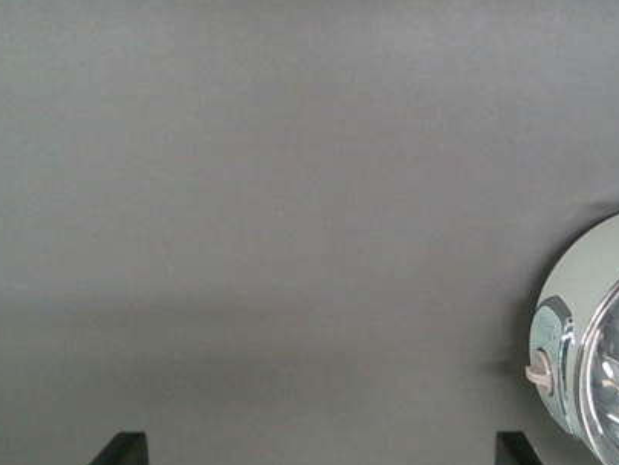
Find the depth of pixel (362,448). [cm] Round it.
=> 62 cm
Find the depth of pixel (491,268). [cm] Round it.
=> 57 cm
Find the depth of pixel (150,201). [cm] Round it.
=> 59 cm
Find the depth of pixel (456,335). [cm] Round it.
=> 59 cm
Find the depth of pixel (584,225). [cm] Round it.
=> 56 cm
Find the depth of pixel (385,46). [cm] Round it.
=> 55 cm
